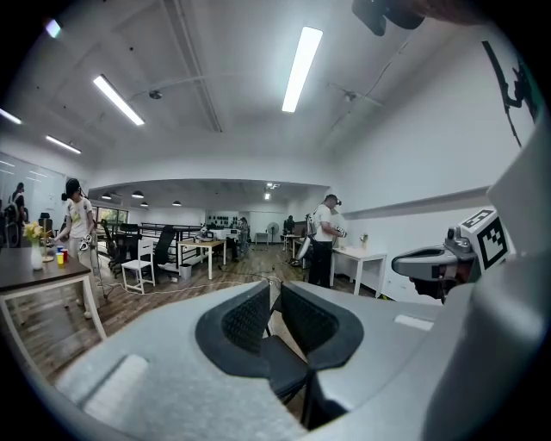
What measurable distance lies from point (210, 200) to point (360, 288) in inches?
230.63

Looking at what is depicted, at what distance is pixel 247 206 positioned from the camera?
5.481m

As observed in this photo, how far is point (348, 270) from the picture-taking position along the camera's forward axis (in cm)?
257.6

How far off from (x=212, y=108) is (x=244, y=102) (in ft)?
2.272

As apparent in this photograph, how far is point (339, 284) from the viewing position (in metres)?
2.349

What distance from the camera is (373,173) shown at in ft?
6.277

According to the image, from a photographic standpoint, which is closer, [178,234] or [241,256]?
[178,234]

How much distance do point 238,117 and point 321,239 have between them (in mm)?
3176

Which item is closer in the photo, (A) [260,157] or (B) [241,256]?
(A) [260,157]

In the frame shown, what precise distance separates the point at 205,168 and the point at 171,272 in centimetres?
257.2

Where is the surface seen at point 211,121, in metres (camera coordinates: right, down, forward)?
(-1.465, -2.272, 2.412)

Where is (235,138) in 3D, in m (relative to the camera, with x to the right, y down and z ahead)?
(-0.972, -2.007, 2.852)

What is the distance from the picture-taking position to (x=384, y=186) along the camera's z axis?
170.6 centimetres

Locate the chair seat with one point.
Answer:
(283, 361)

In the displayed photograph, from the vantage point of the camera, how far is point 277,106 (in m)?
2.137

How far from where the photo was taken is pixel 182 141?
269.0 centimetres

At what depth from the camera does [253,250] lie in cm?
623.6

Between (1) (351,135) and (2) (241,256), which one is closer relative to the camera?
(1) (351,135)
